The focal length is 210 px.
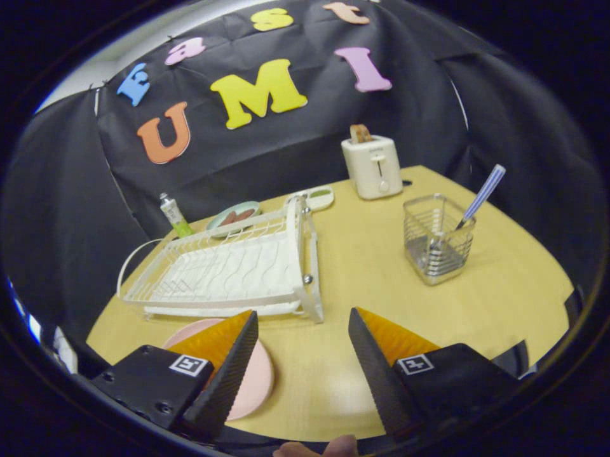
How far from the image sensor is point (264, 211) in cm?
71.4

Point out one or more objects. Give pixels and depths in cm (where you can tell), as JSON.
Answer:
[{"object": "small bottle", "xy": [175, 217], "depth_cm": 58.9}, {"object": "spoon", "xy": [480, 200]}, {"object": "pink plate", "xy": [258, 381], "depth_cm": 16.6}, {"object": "wooden table", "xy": [349, 273], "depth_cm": 31.5}, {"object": "white toaster", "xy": [373, 166], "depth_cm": 45.6}, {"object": "wire basket", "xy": [438, 240]}]

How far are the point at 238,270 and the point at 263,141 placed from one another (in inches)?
23.47

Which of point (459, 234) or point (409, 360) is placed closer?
point (409, 360)

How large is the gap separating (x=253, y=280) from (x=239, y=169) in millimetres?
602

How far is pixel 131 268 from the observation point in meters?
0.76

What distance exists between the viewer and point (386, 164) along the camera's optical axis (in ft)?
1.46

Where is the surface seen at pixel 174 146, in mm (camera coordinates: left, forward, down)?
(578, 699, -424)

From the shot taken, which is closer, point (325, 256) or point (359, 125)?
point (325, 256)

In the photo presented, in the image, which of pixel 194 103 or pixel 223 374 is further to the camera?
pixel 194 103

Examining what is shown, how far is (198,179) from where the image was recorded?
0.79 metres

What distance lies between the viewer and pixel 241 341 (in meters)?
0.10

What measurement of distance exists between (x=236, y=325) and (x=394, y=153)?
1.633 feet

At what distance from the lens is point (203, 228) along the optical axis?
0.74m

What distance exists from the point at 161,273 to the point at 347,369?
1.945 feet

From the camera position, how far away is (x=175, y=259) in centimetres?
52.9

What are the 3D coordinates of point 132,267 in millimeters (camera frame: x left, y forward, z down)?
(904, 761, 226)

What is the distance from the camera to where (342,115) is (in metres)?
0.68
